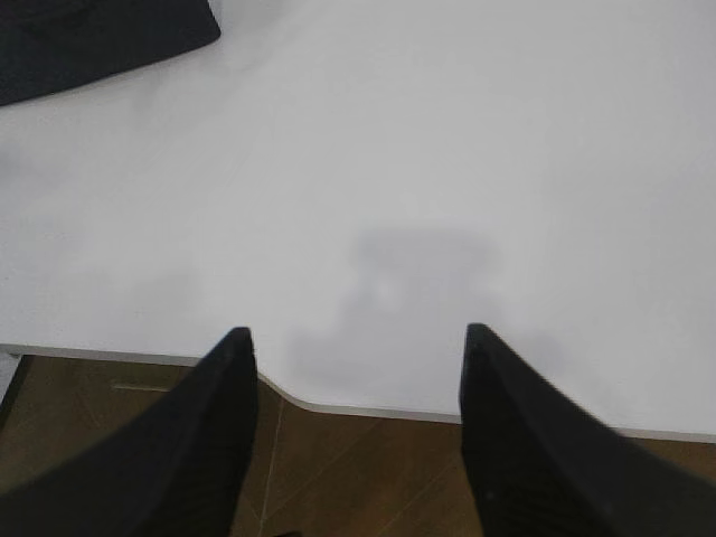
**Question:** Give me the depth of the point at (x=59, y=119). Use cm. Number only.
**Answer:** 48.0

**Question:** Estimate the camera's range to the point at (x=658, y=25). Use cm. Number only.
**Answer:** 54.9

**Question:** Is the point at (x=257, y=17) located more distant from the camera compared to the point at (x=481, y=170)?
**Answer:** Yes.

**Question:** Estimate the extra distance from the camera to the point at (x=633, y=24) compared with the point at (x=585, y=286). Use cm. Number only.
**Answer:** 16.6

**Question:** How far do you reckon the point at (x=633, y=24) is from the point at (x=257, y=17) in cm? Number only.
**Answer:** 37.6

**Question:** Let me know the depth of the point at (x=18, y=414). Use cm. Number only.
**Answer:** 114.4

